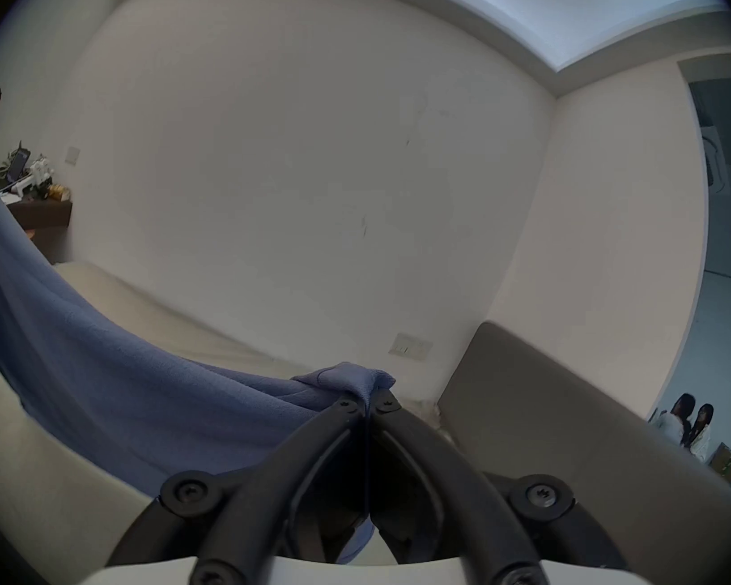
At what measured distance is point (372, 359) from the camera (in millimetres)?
1079

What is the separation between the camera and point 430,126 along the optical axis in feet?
2.89

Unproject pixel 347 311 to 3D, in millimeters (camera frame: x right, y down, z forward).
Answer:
(-73, 78, 1017)

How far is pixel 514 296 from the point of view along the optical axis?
96.7cm

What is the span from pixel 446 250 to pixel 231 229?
0.87 meters

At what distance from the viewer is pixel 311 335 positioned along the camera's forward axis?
1.02m

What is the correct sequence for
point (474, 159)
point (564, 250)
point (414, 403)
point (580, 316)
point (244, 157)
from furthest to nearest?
point (414, 403) > point (474, 159) > point (244, 157) > point (564, 250) > point (580, 316)

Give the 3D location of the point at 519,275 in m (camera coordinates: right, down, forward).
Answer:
(0.672, -0.072, 0.973)

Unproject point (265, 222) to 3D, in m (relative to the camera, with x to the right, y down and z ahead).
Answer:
(-0.386, -0.264, 0.898)

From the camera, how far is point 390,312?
104.0 centimetres

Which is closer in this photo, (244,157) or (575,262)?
(575,262)

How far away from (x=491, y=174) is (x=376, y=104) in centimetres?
58.0

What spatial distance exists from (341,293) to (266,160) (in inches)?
23.73

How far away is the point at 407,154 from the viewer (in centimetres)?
90.1

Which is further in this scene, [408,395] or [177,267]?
[408,395]

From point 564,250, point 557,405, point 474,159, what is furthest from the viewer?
point 474,159

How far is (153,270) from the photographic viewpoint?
87.2 cm

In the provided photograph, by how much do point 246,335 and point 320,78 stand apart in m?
1.11

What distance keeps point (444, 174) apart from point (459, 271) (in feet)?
1.36

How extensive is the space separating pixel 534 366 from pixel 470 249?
554 millimetres

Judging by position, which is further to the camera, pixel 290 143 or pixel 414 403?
pixel 414 403

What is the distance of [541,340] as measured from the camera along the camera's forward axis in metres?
0.76

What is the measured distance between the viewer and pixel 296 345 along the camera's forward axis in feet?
3.36
